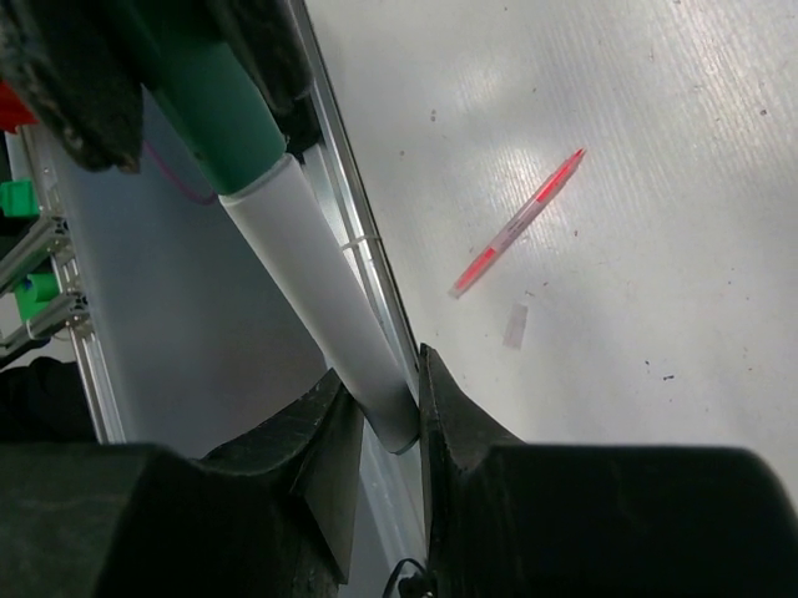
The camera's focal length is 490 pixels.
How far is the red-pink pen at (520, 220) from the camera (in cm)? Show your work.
Actual size ≈ 14.6 cm
Opposite edges: (453, 295), (584, 151)
Apparent size = √((584 − 453)² + (295 − 151)²) = 195 px
Distance from the camera = focal length × actual size / apparent size = 490 × 14.6 / 195 = 36.7 cm
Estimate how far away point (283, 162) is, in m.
0.08
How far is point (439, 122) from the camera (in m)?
0.40
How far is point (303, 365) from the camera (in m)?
0.50
